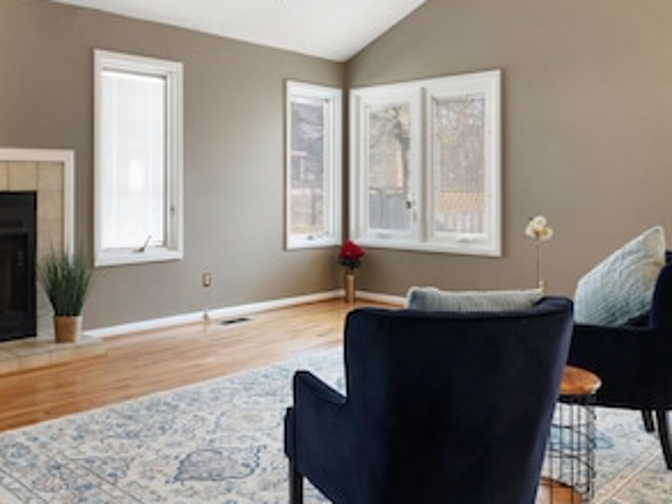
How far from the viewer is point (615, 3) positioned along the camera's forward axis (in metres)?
5.57

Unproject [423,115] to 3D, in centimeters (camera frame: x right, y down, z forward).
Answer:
(80, -134, 659)

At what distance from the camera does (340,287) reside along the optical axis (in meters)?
7.34

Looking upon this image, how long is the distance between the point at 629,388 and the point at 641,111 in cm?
313

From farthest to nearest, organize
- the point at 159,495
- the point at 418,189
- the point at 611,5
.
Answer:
1. the point at 418,189
2. the point at 611,5
3. the point at 159,495

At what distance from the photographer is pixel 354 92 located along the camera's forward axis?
7062 millimetres

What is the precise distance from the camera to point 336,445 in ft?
6.91

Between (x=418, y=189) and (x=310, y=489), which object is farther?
(x=418, y=189)

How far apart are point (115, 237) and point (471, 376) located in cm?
404

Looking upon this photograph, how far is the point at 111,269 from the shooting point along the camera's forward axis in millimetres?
5149

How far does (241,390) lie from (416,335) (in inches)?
95.4

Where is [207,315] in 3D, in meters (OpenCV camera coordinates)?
(-1.17, 0.56, 5.93)

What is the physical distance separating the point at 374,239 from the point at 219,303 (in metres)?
1.89

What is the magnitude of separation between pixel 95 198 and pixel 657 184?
4321 mm

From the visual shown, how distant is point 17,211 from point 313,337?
2490 mm

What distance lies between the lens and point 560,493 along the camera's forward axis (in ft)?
9.62

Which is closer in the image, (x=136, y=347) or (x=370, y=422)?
(x=370, y=422)

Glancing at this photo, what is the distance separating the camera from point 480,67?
6.22 meters

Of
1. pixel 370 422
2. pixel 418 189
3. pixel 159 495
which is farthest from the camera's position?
pixel 418 189

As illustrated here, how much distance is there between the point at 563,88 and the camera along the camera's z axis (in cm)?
586

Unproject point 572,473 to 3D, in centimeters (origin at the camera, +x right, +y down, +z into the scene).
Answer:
(95, 90, 311)

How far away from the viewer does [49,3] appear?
4.53 metres

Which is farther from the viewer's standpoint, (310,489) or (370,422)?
(310,489)
